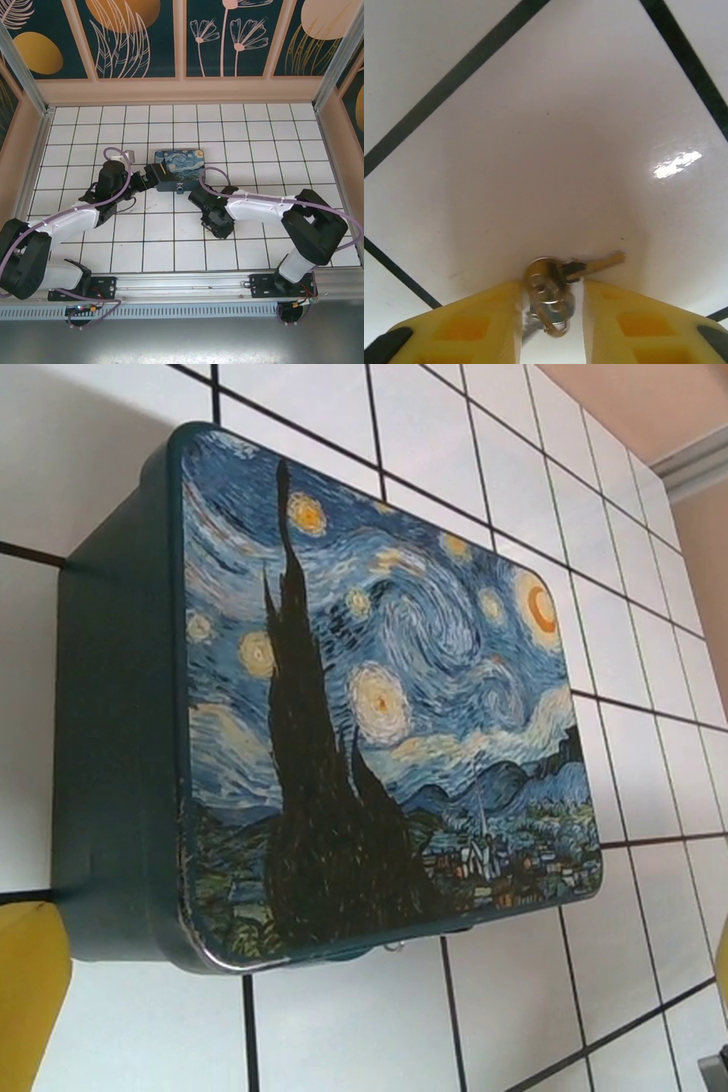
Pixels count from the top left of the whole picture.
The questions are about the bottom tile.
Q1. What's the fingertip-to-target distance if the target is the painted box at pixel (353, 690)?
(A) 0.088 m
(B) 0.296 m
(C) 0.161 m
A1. A

